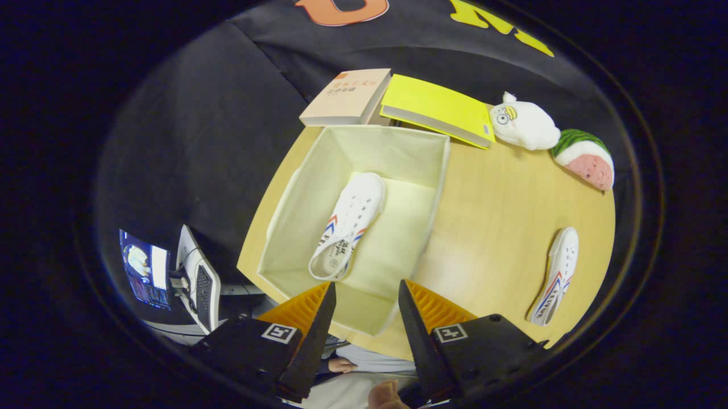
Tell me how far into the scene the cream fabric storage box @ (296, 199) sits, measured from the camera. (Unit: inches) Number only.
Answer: 10.3
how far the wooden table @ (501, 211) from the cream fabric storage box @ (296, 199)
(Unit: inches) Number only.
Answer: 15.0
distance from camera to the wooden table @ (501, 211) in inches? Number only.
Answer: 11.9
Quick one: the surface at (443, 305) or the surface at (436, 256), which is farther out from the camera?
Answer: surface at (436, 256)
